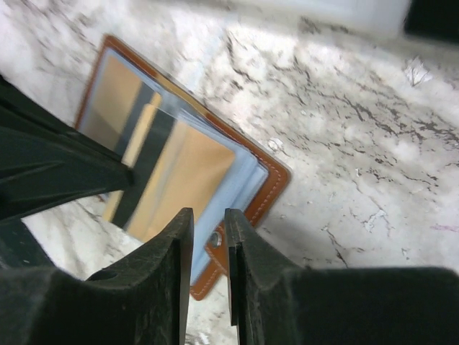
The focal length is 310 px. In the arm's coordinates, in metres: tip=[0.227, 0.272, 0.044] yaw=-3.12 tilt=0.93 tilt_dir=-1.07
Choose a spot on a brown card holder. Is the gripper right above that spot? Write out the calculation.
Brown card holder: at (278, 180)
Where the gripper would land: (241, 203)
Error right in the image ~ 0.022 m
Error up in the image ~ 0.015 m
Image right, in the arm's axes = (cos(yaw), sin(yaw)) = (cos(-3.12), sin(-3.12)) = (-1.000, -0.022)
Image up, in the arm's axes = (-sin(yaw), cos(yaw)) = (0.022, -1.000)
Move = error right * image right + error up * image up = 0.022 * (-1.000, -0.022) + 0.015 * (0.022, -1.000) = (-0.022, -0.015) m
New position = tip + move = (0.227, 0.272) + (-0.022, -0.015) = (0.205, 0.257) m
Distance to move = sqrt((-0.022)**2 + (-0.015)**2) = 0.027 m
Lined up (within 0.02 m)? 0.027 >= 0.02, so no
